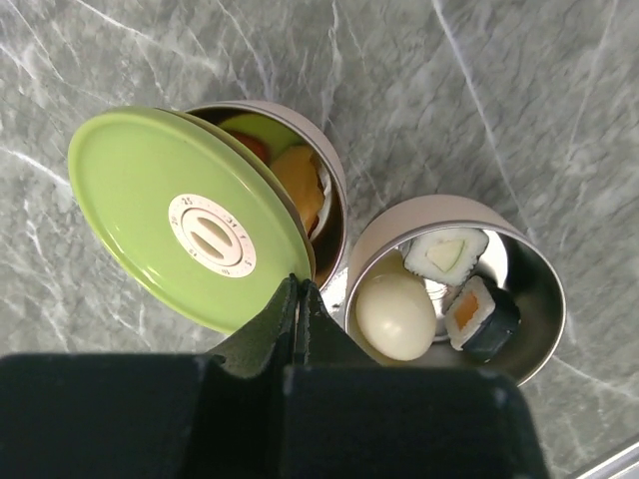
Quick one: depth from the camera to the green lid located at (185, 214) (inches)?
6 in
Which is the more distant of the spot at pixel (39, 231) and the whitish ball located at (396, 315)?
the spot at pixel (39, 231)
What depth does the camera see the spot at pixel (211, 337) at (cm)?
30 cm
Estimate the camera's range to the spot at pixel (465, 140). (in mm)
233 mm
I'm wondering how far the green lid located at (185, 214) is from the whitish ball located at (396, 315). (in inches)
5 in
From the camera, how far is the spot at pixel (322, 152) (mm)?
181 mm
